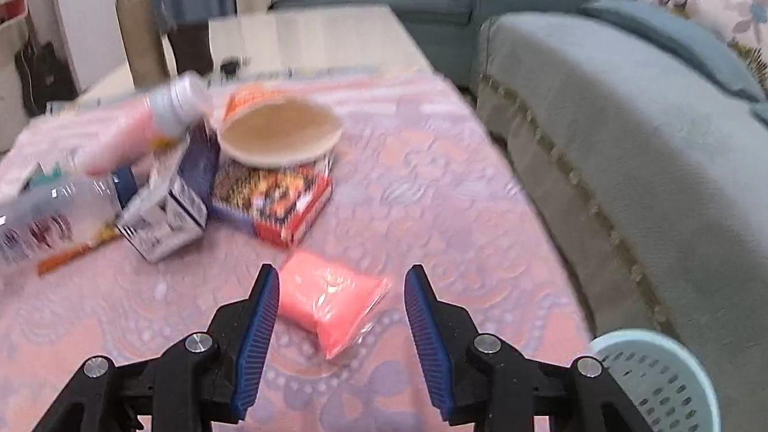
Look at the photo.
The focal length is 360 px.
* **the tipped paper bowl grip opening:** 5.1 cm
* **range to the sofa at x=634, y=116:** 41.0 cm
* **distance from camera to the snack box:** 25.0 cm
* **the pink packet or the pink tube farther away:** the pink tube
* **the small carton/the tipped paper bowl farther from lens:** the tipped paper bowl
